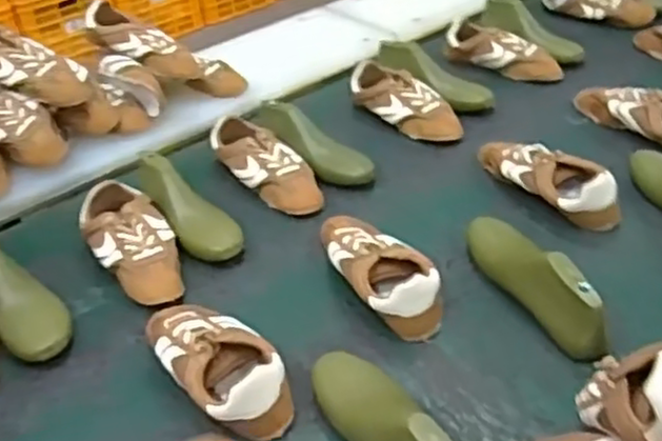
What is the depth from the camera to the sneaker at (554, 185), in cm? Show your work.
Edges: (483, 145), (618, 224)
Real span across the line of sight ≈ 22.8 cm
Span in pixels = √((618 − 483)² + (224 − 145)²) = 156 px
Focal length ≈ 740 px
Depth = focal length × real span ÷ span in pixels = 740 × 22.8 ÷ 156 = 108.2 cm
